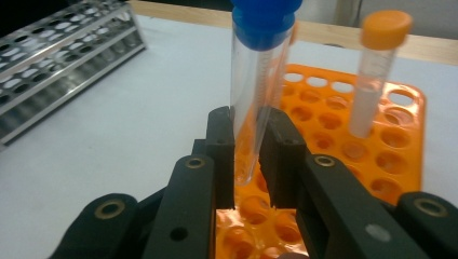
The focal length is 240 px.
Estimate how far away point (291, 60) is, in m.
0.320
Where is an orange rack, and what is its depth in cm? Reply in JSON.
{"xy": [405, 150], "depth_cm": 15.7}
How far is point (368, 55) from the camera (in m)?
0.126
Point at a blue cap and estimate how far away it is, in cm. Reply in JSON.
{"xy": [266, 24], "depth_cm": 5.1}
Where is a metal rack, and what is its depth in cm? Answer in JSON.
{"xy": [58, 59], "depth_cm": 30.6}
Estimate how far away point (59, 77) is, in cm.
30.0
